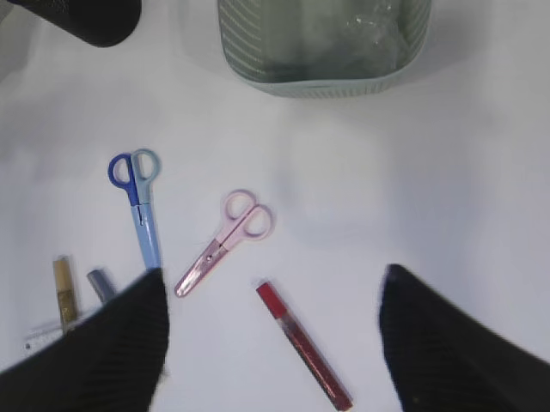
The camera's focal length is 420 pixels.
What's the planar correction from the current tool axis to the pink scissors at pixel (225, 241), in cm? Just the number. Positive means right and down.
-4.1, 13.7

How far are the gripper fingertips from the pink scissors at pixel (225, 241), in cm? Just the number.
28.4

